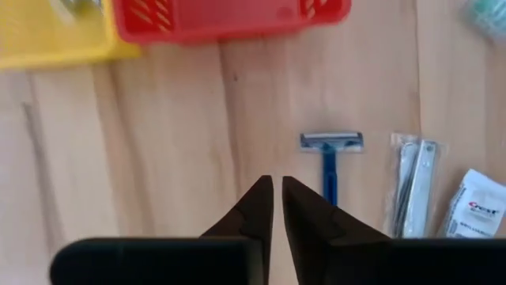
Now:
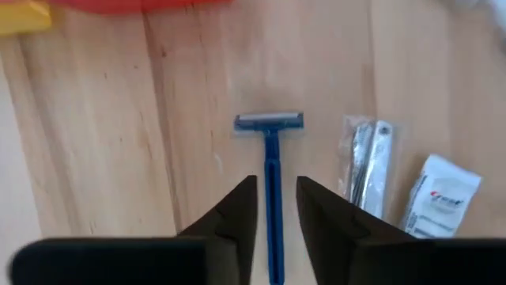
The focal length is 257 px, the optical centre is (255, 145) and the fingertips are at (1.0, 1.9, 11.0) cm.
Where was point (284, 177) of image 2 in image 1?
[340, 187]
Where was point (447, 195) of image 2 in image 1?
[484, 206]
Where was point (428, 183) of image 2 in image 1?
[467, 194]
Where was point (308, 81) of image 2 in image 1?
[362, 104]
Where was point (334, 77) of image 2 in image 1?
[385, 100]
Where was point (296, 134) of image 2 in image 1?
[354, 151]
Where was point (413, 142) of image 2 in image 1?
[455, 158]
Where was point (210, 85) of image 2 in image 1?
[276, 107]
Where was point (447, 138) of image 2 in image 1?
[484, 154]
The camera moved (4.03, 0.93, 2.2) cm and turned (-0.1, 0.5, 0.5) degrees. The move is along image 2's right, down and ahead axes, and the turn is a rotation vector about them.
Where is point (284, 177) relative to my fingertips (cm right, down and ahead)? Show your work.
Match in image 1: (340, 187)
Lens distortion: small
Corrected for the turn = (340, 187) rotated by (0.1, -0.5, -0.5) degrees = (338, 186)
Disparity in x = 338 - 284 = 54 px
Pixels from centre = 338 - 255 = 83 px
Depth = (focal length · move right - pixels from centre · move ahead) / disparity = (257 · 4.03 - 83 · 2.2) / 54 = (1035.71 - 182.6) / 54 = 853.11 / 54 = 15.8 cm
Right of the camera = (x - centre x) · depth / focal length = (284 - 255) · 15.8 / 257 = 1.8 cm
Down from the camera = (y - centre y) · depth / focal length = (177 - 145) · 15.8 / 257 = 2.0 cm
Offset = (right, down, depth) - fingertips = (1.8, 2.0, 15.8) - (1.0, 1.9, 11.0) = (0.8, 0.1, 4.8) cm
Between the fingers? no
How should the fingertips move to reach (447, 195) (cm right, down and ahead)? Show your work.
Match in image 1: (484, 206)
Lens distortion: small
Corrected for the turn = (484, 206) rotated by (0.1, -0.5, -0.5) degrees = (480, 203)
Disparity in x = 480 - 447 = 33 px
Pixels from centre = 480 - 255 = 225 px
Depth = (focal length · move right - pixels from centre · move ahead) / disparity = (257 · 4.03 - 225 · 2.2) / 33 = (1035.71 - 495) / 33 = 540.71 / 33 = 16.4 cm
Right of the camera ≈ 12.5 cm
Down from the camera ≈ 3.3 cm
Offset = (right, down, depth) - fingertips = (12.5, 3.3, 16.4) - (1.0, 1.9, 11.0) = (11.5, 1.4, 5.4) cm
Between the fingers? no
